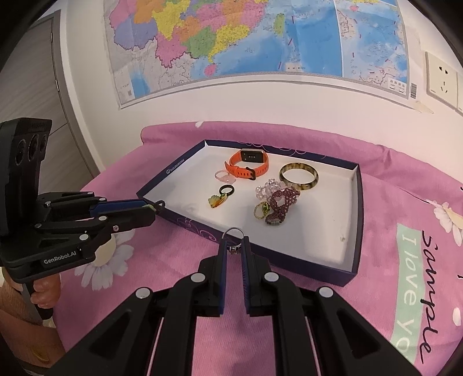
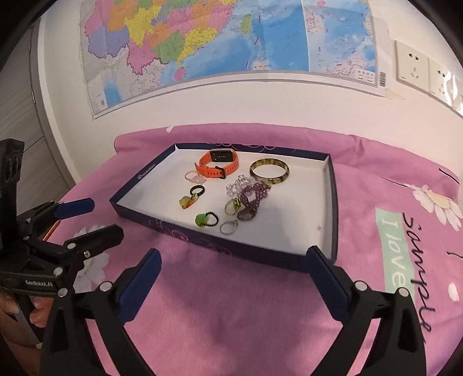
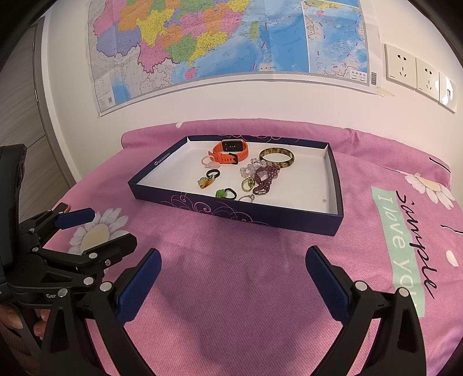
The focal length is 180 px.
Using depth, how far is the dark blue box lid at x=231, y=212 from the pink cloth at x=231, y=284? 8.0 cm.
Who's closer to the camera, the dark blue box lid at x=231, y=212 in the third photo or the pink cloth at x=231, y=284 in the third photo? The pink cloth.
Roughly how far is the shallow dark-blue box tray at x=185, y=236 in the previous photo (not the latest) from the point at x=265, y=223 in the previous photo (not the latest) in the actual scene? 9.0 cm.
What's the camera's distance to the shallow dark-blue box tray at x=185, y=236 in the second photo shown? 18.2 cm.
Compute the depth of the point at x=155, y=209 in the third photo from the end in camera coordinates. 15.7 cm.
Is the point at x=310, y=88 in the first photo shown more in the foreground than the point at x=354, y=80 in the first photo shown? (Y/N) N.
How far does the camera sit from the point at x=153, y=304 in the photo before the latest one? 13.8 cm.
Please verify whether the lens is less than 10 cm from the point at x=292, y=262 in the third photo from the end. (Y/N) N.
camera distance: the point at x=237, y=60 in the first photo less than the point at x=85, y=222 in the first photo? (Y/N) N.
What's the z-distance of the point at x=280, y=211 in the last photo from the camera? 17.1 cm.
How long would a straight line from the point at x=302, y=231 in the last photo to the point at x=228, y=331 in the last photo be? 12.5 cm.
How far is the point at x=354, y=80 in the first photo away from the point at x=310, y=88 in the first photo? 8.7 cm.
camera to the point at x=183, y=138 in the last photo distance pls 36.3 cm.
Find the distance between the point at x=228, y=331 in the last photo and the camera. 11.2 cm.
